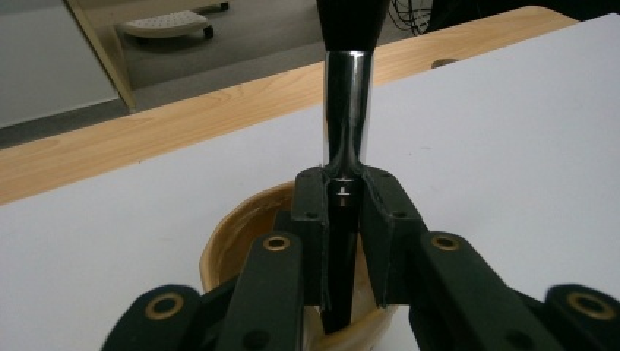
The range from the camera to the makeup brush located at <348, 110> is 8.8 cm.
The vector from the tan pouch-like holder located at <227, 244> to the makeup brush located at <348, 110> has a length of 7.3 cm.
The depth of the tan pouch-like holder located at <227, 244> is 12.5 cm.
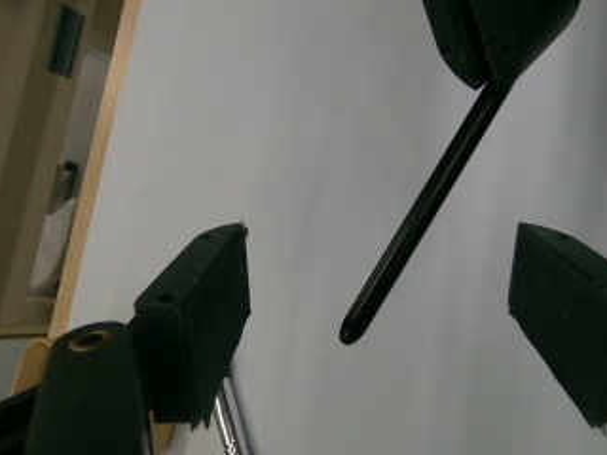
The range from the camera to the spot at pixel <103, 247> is 39.9 cm.
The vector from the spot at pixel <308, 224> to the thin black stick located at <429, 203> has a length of 14.3 cm.
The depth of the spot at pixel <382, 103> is 22.0 cm.
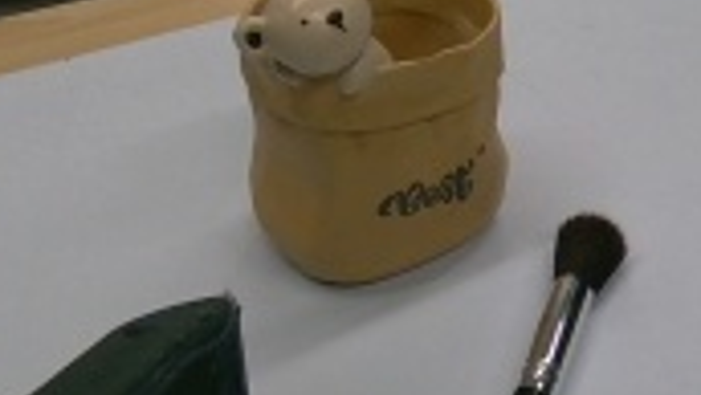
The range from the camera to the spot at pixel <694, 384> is 24.5 cm.
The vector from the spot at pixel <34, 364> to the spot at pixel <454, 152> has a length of 13.9 cm.
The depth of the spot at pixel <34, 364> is 28.4 cm.
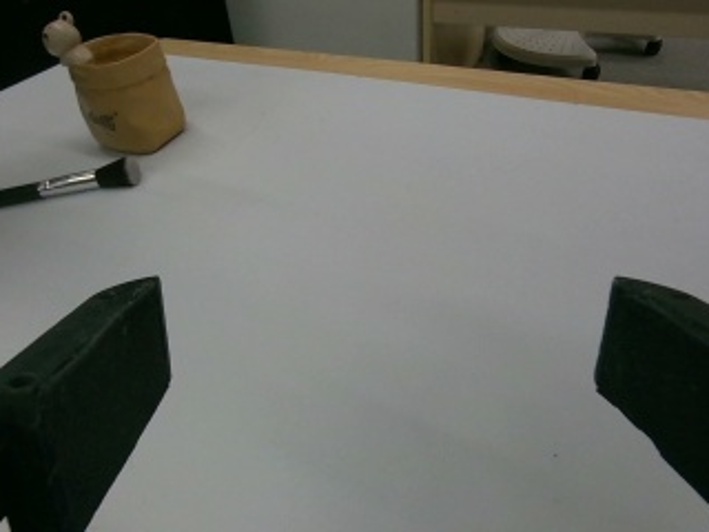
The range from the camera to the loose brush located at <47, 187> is 35.8 cm.
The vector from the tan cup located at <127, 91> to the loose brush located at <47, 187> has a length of 9.5 cm.
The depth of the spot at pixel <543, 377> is 21.5 cm.
